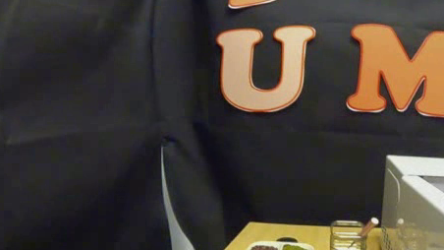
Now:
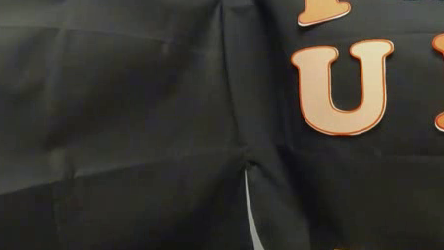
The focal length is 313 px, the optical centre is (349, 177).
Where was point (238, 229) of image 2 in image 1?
[153, 202]
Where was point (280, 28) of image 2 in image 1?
[210, 9]
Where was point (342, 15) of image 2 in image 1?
[271, 1]
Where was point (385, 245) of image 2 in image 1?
[294, 218]
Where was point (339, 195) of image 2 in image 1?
[252, 170]
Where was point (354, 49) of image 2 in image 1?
[278, 33]
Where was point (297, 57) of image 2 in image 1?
[222, 37]
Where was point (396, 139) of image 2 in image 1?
[309, 117]
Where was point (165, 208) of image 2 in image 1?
[89, 180]
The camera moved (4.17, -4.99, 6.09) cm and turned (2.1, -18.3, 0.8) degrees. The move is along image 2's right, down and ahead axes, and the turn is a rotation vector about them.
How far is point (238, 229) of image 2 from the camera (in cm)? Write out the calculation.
Same point in image 1: (153, 202)
Lens distortion: too large to triangulate
Depth ~ 100.6 cm
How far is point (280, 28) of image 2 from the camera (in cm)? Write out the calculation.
Same point in image 1: (210, 9)
Lens distortion: too large to triangulate
Depth ~ 93.6 cm
